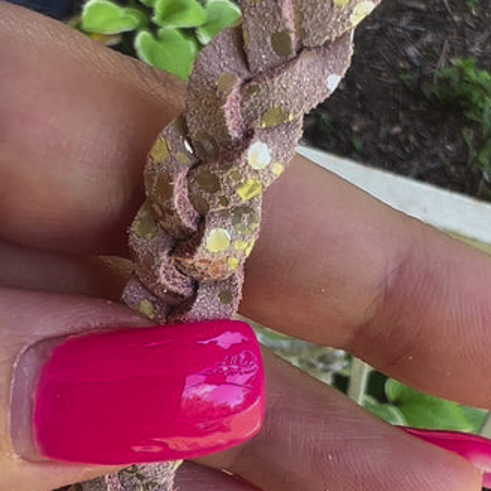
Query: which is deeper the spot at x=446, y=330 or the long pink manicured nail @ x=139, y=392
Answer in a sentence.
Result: The spot at x=446, y=330 is more distant.
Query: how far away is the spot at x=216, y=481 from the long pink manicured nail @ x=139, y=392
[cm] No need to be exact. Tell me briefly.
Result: ~4 cm
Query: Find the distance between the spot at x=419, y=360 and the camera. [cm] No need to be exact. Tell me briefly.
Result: About 14 cm.
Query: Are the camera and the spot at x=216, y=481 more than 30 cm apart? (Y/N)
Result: N.
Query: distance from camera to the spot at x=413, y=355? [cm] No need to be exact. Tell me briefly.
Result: Looks like 14 cm.
